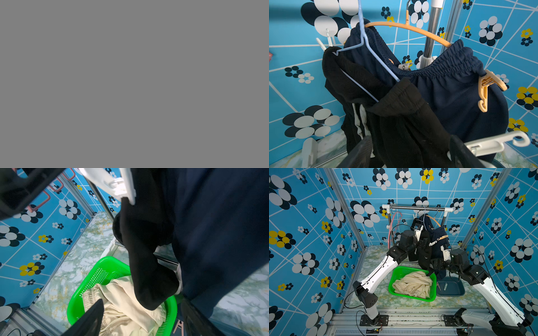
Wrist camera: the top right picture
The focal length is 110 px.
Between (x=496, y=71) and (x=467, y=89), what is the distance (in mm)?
477

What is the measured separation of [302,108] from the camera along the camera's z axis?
40.8 cm

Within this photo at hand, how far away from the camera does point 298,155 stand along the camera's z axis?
0.471 m

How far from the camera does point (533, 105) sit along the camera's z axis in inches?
17.27

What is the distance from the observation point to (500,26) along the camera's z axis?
1.454 feet

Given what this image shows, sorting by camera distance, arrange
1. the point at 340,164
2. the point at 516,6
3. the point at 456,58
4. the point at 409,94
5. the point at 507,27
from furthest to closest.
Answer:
1. the point at 507,27
2. the point at 516,6
3. the point at 456,58
4. the point at 409,94
5. the point at 340,164

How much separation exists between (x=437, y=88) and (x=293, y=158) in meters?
0.621

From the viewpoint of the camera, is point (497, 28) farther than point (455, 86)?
Yes

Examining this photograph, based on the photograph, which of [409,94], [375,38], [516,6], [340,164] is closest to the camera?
[340,164]

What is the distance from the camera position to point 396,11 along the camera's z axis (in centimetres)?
41.2

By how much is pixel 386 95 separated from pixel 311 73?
1.191 ft

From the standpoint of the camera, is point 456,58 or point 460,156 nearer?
point 460,156

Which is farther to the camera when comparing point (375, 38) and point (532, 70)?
point (532, 70)

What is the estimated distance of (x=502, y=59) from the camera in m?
0.476

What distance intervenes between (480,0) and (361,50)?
57.6cm

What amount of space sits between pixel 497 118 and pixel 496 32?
1.503 feet

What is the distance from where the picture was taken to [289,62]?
12.69 inches

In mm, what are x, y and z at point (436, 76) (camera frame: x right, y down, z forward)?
(59, -13, 191)

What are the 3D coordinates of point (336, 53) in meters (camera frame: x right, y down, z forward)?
(-0.133, -0.057, 0.221)

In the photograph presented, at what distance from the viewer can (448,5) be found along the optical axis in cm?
53.5

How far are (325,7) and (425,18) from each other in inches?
15.33

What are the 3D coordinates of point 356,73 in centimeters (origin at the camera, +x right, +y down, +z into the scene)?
(-8.9, -1.9, 21.0)

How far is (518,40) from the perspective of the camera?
41.0 cm
